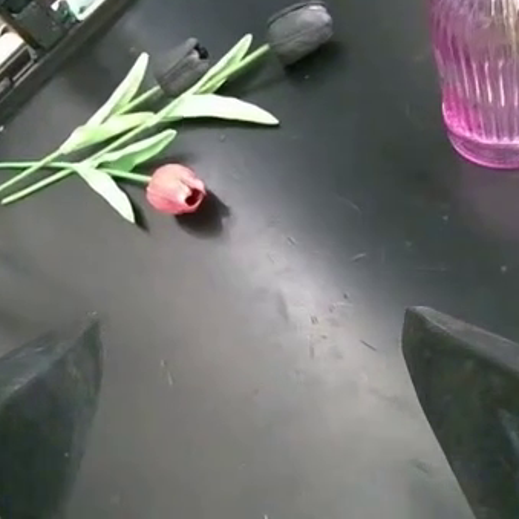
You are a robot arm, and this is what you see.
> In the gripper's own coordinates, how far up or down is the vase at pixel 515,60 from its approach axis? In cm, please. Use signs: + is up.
5.5
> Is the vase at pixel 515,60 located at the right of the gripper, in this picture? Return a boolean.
True
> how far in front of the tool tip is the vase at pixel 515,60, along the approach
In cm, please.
11.8
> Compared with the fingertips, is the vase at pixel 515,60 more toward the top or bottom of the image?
Top
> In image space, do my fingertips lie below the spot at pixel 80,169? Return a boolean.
True
